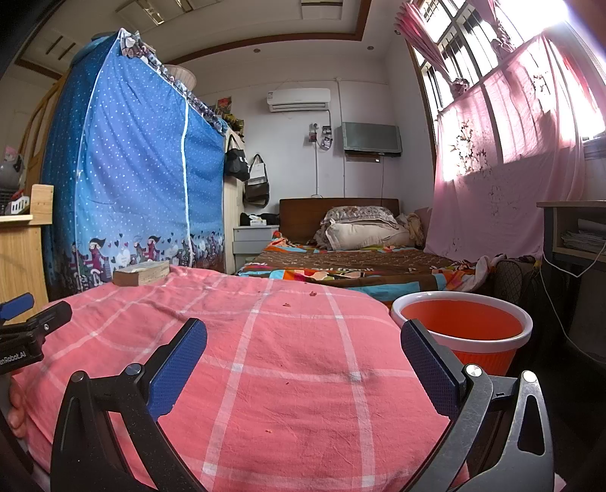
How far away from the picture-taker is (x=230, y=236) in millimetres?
2252

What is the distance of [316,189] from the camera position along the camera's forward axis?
106.73 inches

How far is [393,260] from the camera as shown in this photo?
4.671 feet

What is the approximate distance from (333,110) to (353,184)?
1031 millimetres

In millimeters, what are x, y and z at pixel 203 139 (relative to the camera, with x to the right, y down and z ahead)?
(-714, -839, 1468)

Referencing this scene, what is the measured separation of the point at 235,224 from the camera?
2.392 metres

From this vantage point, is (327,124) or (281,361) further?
(327,124)

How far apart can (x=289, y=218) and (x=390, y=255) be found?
1317mm

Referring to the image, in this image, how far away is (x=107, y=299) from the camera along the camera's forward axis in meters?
0.297

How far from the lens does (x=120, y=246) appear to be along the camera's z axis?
770 mm

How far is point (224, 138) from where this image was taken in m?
1.907

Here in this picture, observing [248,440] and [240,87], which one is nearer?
[248,440]

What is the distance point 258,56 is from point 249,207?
7.526 ft

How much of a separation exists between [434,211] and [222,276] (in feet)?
5.901

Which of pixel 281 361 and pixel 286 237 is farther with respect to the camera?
pixel 286 237

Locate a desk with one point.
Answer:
(576, 235)

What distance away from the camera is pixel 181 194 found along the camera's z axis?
1.242m

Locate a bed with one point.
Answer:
[360, 261]

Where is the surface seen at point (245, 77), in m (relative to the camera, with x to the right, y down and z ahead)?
(-0.784, -2.508, 2.571)
